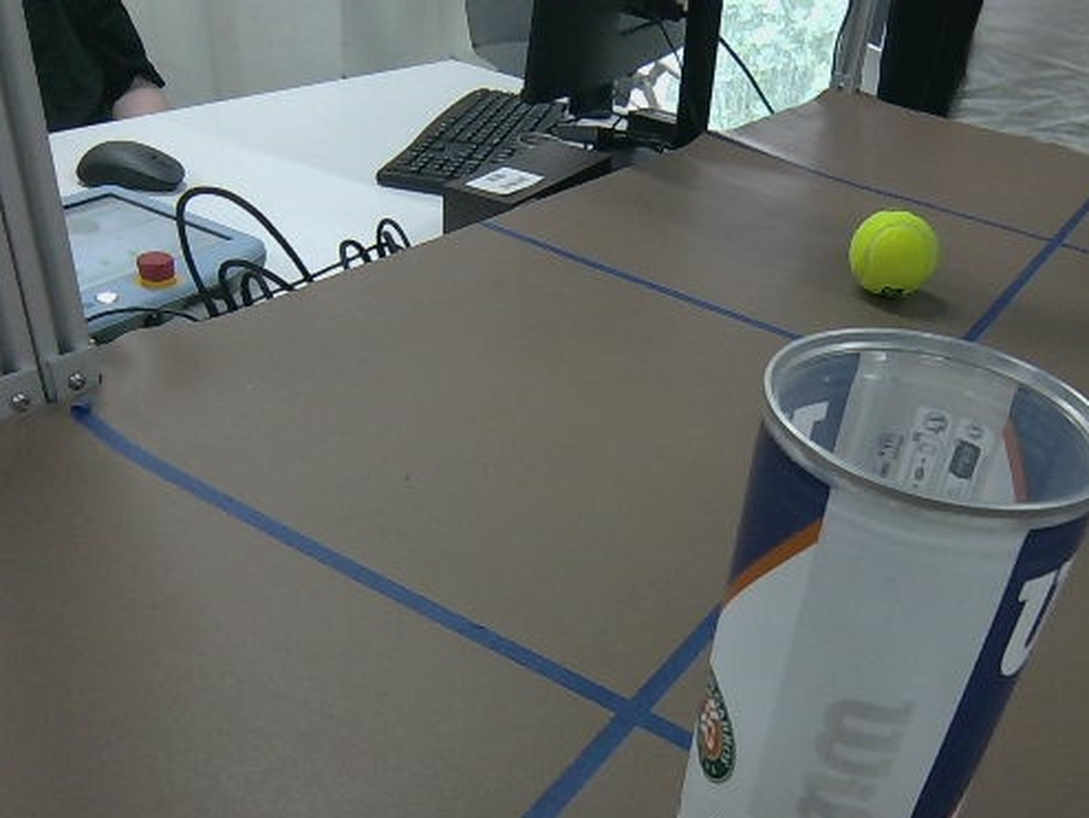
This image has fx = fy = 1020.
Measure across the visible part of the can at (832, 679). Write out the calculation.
Actual span ≈ 6.9 cm
Opposite edges: (718, 627), (984, 750)
Span in pixels = √((984 - 718)² + (750 - 627)²) = 293 px
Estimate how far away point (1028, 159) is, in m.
1.242
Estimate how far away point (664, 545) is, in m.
0.522
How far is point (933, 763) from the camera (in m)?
0.237
